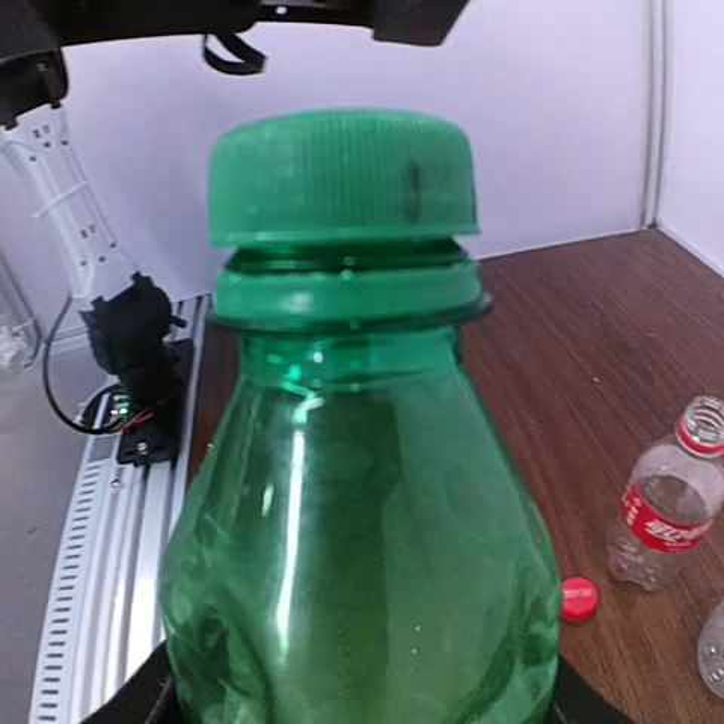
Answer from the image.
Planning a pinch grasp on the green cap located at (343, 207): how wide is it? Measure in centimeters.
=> 3.3 cm
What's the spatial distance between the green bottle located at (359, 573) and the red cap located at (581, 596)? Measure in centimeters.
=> 31.8 cm
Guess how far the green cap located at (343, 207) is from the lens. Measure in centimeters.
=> 5.4 cm
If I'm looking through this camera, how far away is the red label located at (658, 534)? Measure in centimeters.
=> 25.0 cm
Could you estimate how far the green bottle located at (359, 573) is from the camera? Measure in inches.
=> 2.1 in
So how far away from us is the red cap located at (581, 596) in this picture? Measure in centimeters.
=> 29.4 cm
